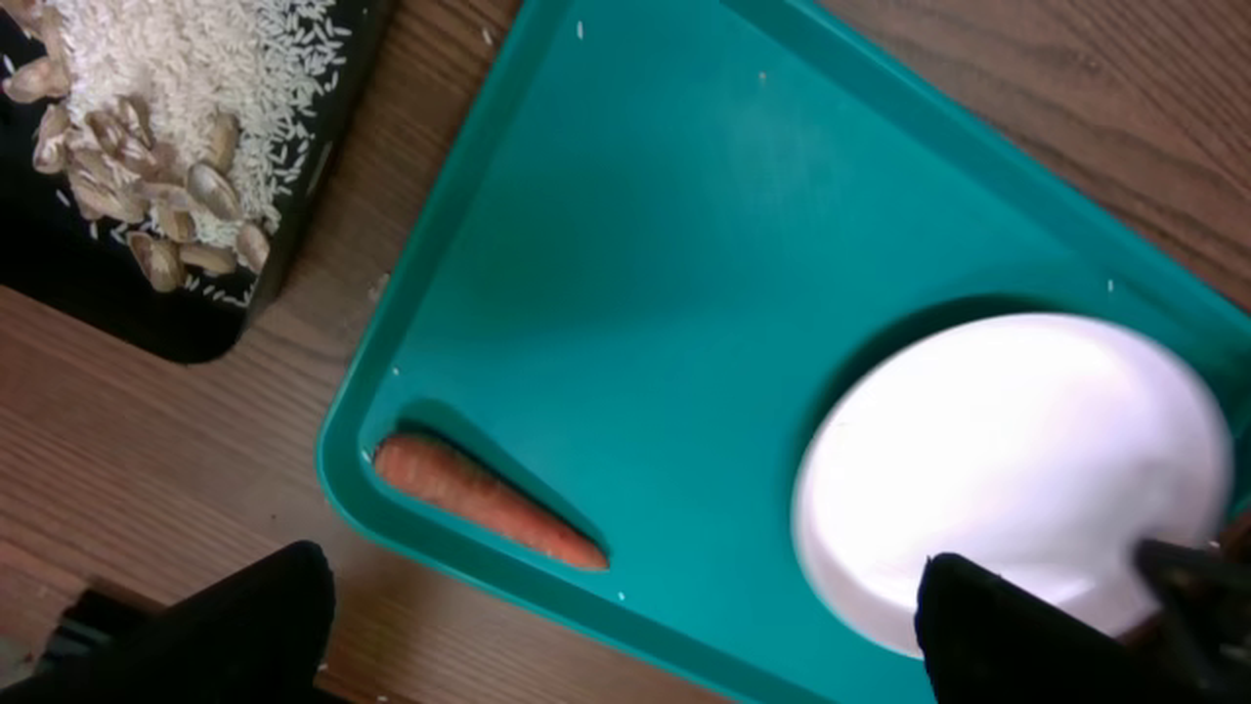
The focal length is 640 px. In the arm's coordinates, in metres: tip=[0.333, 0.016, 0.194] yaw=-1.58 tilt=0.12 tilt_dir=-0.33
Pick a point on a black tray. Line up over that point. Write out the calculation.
Black tray: pixel (71, 270)
Going straight down, the gripper lands at: (609, 277)
Offset right in the image ≈ -0.224 m
Offset up in the image ≈ 0.005 m
Image right, in the arm's axes = (cos(yaw), sin(yaw)) = (cos(-1.58), sin(-1.58)) = (-0.009, -1.000)
Image up, in the arm's axes = (-sin(yaw), cos(yaw)) = (1.000, -0.009)
Move = offset right * image right + offset up * image up = -0.224 * (-0.009, -1.000) + 0.005 * (1.000, -0.009) = (0.007, 0.224) m
Goal = tip + move = (0.333, 0.016) + (0.007, 0.224) = (0.340, 0.240) m
Length of the move = sqrt(0.007^2 + 0.224^2) = 0.224 m
Lined up already (within 0.02 m)? 0.224 >= 0.02, so no
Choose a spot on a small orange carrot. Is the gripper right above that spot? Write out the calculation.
Small orange carrot: pixel (423, 466)
Going straight down, the gripper lands at: (609, 277)
Offset right in the image ≈ -0.082 m
Offset up in the image ≈ -0.081 m
Image right, in the arm's axes = (cos(yaw), sin(yaw)) = (cos(-1.58), sin(-1.58)) = (-0.009, -1.000)
Image up, in the arm's axes = (-sin(yaw), cos(yaw)) = (1.000, -0.009)
Move = offset right * image right + offset up * image up = -0.082 * (-0.009, -1.000) + (-0.081) * (1.000, -0.009) = (-0.080, 0.083) m
Goal = tip + move = (0.333, 0.016) + (-0.080, 0.083) = (0.253, 0.099) m
Length of the move = sqrt((-0.080)^2 + 0.083^2) = 0.115 m
Lined up (within 0.02 m)? 0.115 >= 0.02, so no
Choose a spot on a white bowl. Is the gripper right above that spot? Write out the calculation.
White bowl: pixel (1023, 448)
Going straight down, the gripper lands at: (609, 277)
Offset right in the image ≈ 0.208 m
Offset up in the image ≈ -0.085 m
Image right, in the arm's axes = (cos(yaw), sin(yaw)) = (cos(-1.58), sin(-1.58)) = (-0.009, -1.000)
Image up, in the arm's axes = (-sin(yaw), cos(yaw)) = (1.000, -0.009)
Move = offset right * image right + offset up * image up = 0.208 * (-0.009, -1.000) + (-0.085) * (1.000, -0.009) = (-0.087, -0.207) m
Goal = tip + move = (0.333, 0.016) + (-0.087, -0.207) = (0.246, -0.191) m
Length of the move = sqrt((-0.087)^2 + (-0.207)^2) = 0.225 m
Lined up (within 0.02 m)? 0.225 >= 0.02, so no
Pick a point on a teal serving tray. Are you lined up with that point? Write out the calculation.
Teal serving tray: pixel (728, 212)
Going straight down, the gripper lands at: (609, 277)
Offset right in the image ≈ 0.051 m
Offset up in the image ≈ 0.029 m
Image right, in the arm's axes = (cos(yaw), sin(yaw)) = (cos(-1.58), sin(-1.58)) = (-0.009, -1.000)
Image up, in the arm's axes = (-sin(yaw), cos(yaw)) = (1.000, -0.009)
Move = offset right * image right + offset up * image up = 0.051 * (-0.009, -1.000) + 0.029 * (1.000, -0.009) = (0.029, -0.051) m
Goal = tip + move = (0.333, 0.016) + (0.029, -0.051) = (0.362, -0.035) m
Length of the move = sqrt(0.029^2 + (-0.051)^2) = 0.059 m
Lined up (within 0.02 m)? 0.059 >= 0.02, so no
